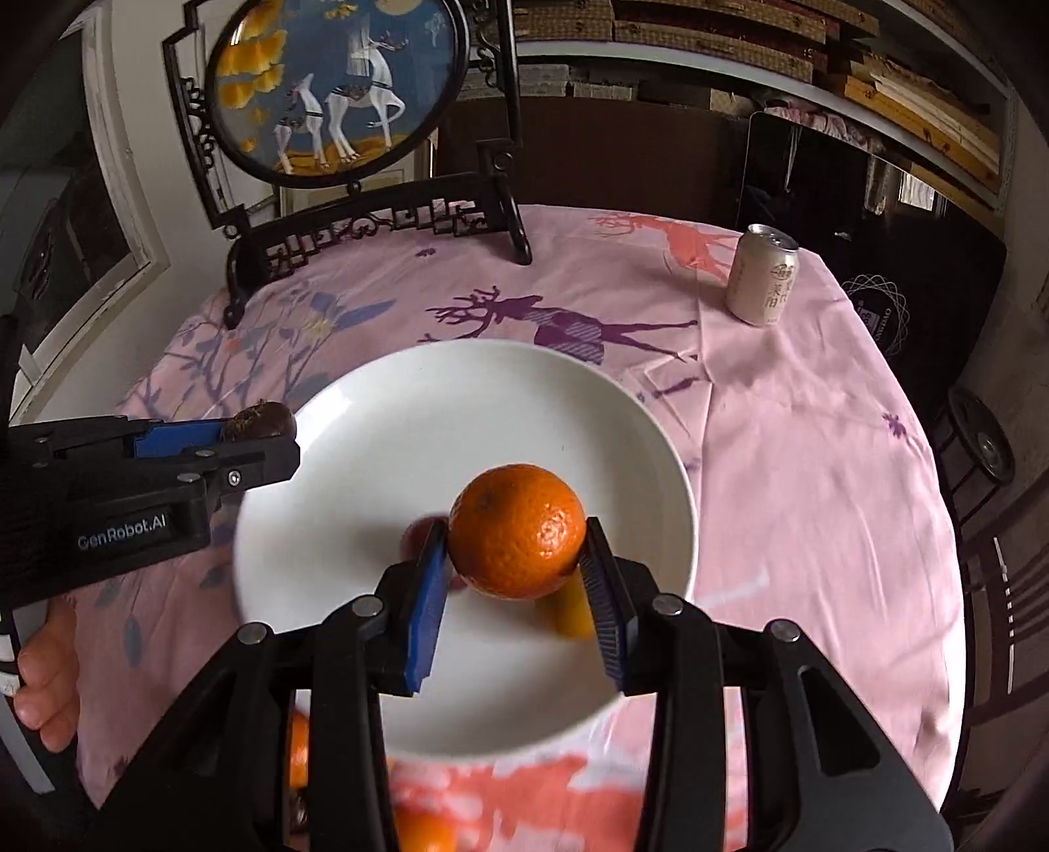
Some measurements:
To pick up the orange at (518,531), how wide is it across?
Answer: Side to side, the width of the orange at (518,531) is about 3.8 cm.
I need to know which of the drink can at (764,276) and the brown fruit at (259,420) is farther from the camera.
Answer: Between the drink can at (764,276) and the brown fruit at (259,420), the object deeper in the scene is the drink can.
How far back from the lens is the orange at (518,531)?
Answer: The estimated depth of the orange at (518,531) from the camera is 10.2 cm.
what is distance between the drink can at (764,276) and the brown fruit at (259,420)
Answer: The distance from the drink can at (764,276) to the brown fruit at (259,420) is 39.4 cm.
